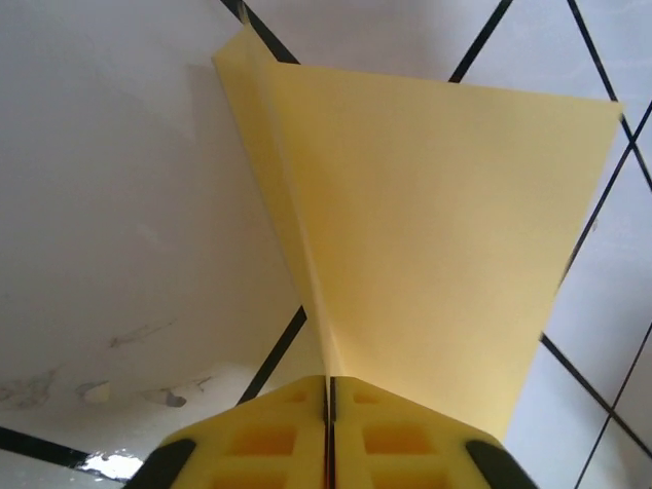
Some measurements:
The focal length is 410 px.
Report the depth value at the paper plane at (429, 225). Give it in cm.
12.7
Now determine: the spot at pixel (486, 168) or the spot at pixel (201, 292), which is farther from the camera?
spot at pixel (486, 168)
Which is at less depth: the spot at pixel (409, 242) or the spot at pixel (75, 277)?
spot at pixel (75, 277)
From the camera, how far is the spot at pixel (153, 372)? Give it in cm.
9.2
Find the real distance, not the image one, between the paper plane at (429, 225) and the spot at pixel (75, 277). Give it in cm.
9.6
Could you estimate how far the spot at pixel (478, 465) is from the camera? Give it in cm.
5.8
